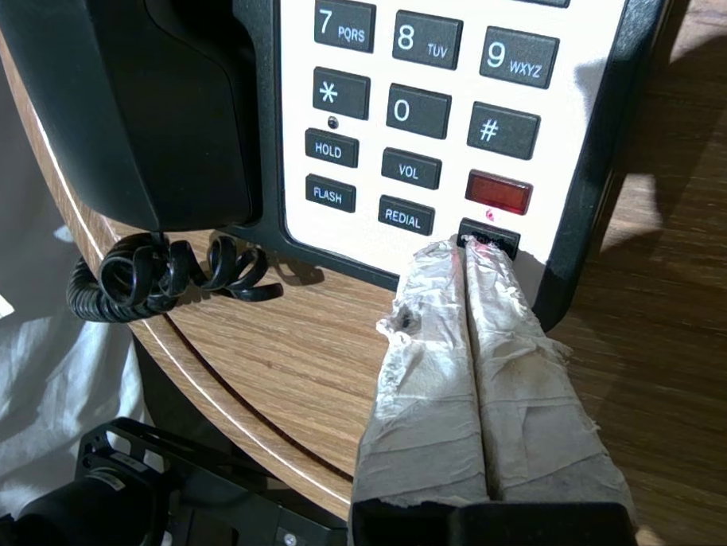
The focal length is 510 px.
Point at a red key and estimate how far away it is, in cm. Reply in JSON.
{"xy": [497, 192], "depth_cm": 10.9}
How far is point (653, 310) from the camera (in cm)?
13.7
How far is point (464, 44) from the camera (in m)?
0.10
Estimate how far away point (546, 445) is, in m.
0.08
